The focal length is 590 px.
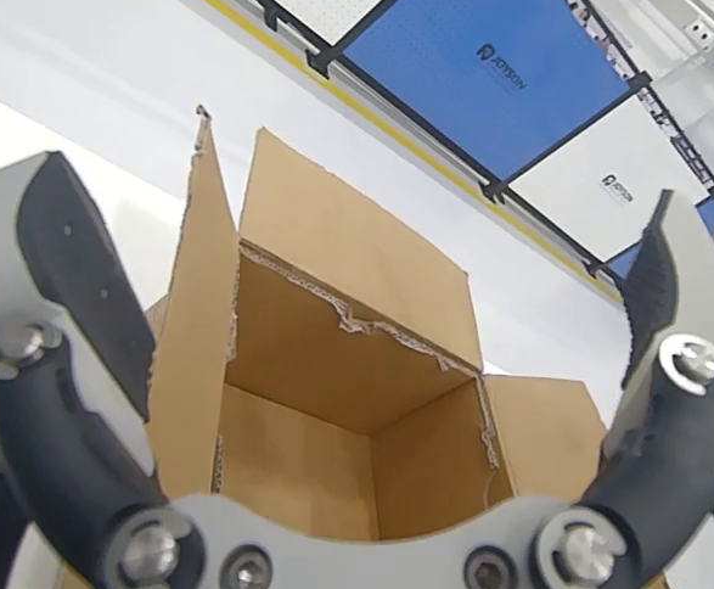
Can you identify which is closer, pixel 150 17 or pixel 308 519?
pixel 308 519

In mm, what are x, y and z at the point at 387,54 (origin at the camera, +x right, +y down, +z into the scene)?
(150, -1152, 2654)

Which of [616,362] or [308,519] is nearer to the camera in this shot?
[308,519]

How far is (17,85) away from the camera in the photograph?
1.332m

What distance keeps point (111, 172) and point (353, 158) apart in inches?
77.91

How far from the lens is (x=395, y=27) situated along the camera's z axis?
2537 millimetres

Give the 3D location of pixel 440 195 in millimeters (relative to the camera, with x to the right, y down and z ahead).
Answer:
(444, -515, 3016)

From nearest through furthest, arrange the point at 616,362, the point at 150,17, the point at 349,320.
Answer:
the point at 349,320
the point at 150,17
the point at 616,362

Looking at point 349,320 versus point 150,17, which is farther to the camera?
point 150,17

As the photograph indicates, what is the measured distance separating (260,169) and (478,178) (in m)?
3.206

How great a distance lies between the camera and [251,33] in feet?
7.614

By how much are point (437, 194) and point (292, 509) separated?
2571mm

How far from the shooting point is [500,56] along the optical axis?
2.739 meters

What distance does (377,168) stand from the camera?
262.4 cm

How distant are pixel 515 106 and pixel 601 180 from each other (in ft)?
3.105

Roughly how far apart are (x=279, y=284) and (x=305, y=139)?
6.244ft

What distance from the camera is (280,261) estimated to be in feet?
1.502

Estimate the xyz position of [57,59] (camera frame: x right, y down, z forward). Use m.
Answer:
(-0.812, -0.622, 1.465)

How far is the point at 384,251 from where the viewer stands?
0.569m

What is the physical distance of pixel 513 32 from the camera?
2.627m

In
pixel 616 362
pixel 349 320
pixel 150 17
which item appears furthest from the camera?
pixel 616 362

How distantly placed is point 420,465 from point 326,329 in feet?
0.675

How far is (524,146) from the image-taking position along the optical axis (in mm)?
3279
